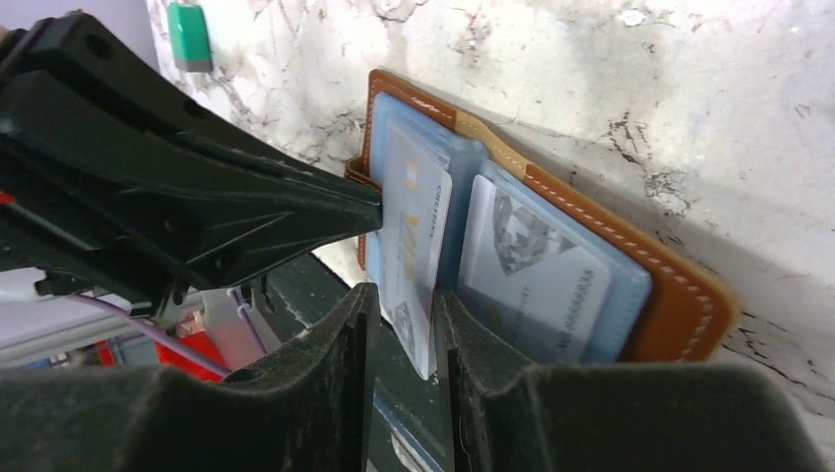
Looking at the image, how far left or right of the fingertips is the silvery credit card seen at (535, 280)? right: 3.5 centimeters
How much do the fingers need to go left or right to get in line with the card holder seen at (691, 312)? right: 6.2 centimeters
